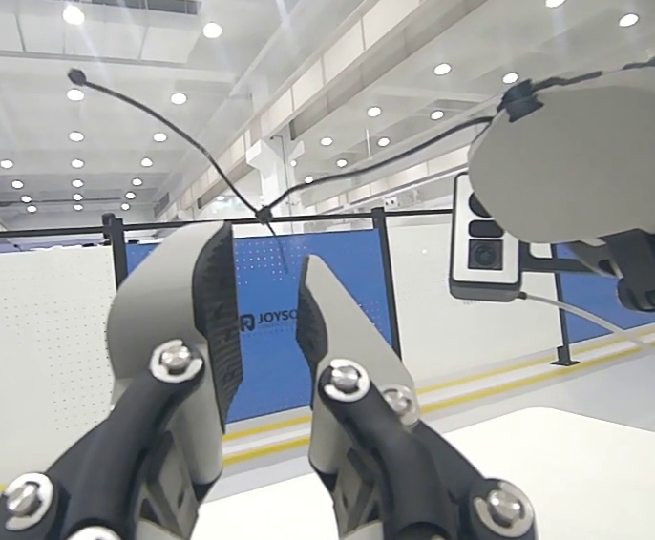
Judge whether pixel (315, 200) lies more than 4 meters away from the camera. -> yep
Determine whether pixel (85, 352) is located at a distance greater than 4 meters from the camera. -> nope
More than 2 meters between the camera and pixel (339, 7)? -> yep
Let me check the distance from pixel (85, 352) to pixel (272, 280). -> 0.94 meters
